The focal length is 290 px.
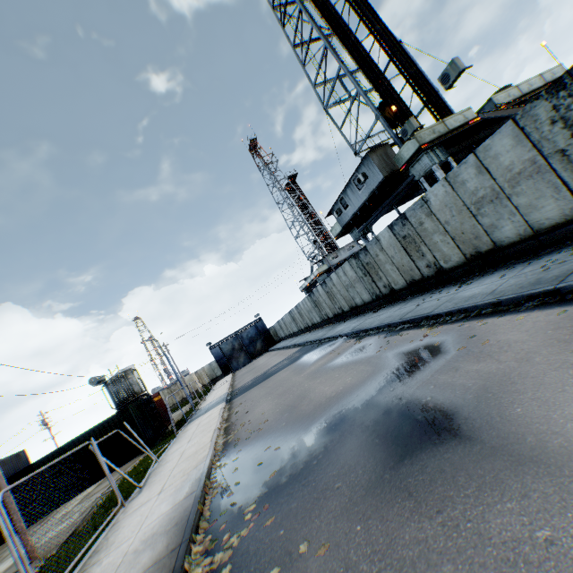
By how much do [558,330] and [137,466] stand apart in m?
17.2

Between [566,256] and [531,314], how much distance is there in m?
2.52

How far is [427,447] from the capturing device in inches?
141

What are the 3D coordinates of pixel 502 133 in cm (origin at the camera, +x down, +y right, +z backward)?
(-397, 562, -745)

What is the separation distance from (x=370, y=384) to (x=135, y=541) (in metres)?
5.70

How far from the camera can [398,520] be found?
2828mm

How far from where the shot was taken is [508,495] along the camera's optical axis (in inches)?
95.9

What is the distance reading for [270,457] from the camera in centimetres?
615

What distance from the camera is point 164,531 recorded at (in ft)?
17.2

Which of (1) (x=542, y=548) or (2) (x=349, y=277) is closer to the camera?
(1) (x=542, y=548)

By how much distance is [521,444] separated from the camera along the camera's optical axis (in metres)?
2.83

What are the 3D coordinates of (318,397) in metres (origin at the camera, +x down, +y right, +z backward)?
(3.17, 0.90, -8.14)

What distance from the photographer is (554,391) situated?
3223 mm

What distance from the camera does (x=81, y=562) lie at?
620 cm

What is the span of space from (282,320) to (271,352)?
509 centimetres

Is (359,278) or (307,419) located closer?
(307,419)

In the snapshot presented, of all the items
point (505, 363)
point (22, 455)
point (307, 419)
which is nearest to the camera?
point (505, 363)

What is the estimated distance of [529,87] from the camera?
57.7ft

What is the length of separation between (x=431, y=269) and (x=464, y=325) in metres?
5.75

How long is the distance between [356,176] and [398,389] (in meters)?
16.2

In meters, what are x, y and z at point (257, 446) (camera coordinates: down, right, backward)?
(4.07, -0.74, -7.30)

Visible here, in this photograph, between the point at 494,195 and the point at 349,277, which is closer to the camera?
the point at 494,195

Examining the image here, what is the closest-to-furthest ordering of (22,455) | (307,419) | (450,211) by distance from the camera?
1. (307,419)
2. (450,211)
3. (22,455)
